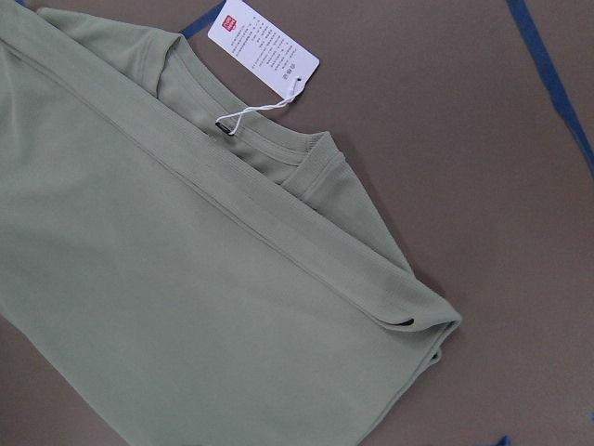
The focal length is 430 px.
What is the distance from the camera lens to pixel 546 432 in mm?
304

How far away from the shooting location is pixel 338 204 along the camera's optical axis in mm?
343

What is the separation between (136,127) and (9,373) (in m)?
0.323

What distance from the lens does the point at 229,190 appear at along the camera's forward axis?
0.367m

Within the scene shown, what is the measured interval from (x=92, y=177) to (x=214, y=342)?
199 millimetres

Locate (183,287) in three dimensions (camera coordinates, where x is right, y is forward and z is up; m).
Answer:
(-0.106, 0.395, -0.061)

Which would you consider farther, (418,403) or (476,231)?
(418,403)

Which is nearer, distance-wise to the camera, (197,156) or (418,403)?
(418,403)

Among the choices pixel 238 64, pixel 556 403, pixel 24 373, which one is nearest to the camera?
pixel 556 403

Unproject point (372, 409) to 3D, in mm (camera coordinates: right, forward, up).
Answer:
(60, 344, -151)

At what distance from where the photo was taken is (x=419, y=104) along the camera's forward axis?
1.040 feet

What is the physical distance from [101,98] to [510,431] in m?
0.445

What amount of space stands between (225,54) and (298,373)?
0.277 m

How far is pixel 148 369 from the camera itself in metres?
0.414

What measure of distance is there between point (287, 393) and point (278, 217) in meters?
0.151

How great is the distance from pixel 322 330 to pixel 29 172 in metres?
0.341

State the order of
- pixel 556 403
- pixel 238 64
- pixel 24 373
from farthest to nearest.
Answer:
pixel 24 373 → pixel 238 64 → pixel 556 403

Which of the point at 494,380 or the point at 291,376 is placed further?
the point at 291,376

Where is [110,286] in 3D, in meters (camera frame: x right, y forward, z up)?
(-0.184, 0.421, -0.064)

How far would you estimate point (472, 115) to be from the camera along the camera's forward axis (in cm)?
30.6

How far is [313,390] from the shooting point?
1.180 feet

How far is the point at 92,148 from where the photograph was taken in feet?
1.360

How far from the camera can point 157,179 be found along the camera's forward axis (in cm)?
39.3
